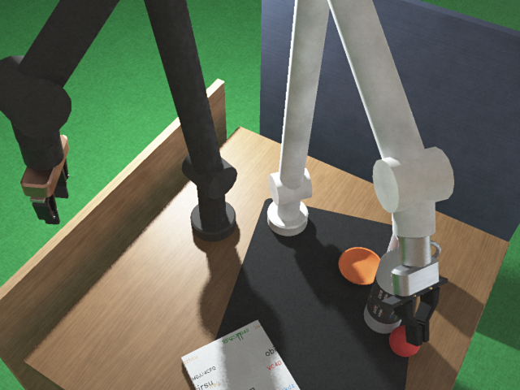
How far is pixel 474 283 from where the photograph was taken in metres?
1.243

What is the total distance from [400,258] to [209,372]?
505mm

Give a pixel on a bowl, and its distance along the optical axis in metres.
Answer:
(359, 265), 1.262 metres

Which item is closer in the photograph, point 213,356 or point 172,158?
point 213,356

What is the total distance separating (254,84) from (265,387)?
69.19 inches

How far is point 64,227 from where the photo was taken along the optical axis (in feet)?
3.855

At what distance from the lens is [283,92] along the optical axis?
156.5cm

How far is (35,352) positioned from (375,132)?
2.655 feet

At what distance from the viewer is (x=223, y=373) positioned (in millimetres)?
1090

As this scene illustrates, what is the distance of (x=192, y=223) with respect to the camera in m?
1.299

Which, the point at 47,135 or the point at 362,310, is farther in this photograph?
the point at 362,310

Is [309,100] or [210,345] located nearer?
[309,100]

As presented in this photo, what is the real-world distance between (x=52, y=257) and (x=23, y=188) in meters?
0.357

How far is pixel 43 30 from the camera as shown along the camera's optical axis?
2.448 feet

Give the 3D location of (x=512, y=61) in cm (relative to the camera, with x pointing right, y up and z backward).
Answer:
(51.1, 27.1, -116.0)

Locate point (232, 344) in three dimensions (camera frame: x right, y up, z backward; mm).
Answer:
(-54, -295, -1127)

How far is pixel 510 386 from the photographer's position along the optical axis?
1711 mm

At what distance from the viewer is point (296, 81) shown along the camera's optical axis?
3.201 feet
